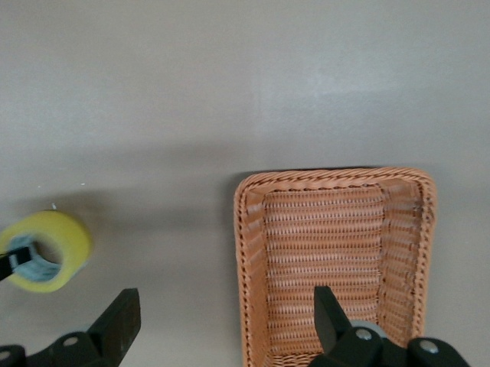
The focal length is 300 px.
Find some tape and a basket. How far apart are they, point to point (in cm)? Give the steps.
Tape: at (51, 228), depth ~ 40.9 cm
Basket: at (351, 231), depth ~ 42.8 cm
Gap across the image ~ 42.3 cm
Depth gap = 42.8 - 40.9 = 1.9 cm
Straight-line distance = sqrt(gap across the image**2 + depth gap**2) = sqrt(42.3**2 + 1.9**2) = 42.3 cm
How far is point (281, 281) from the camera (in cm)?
44.9
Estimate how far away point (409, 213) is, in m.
0.383
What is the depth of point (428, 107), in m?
0.389
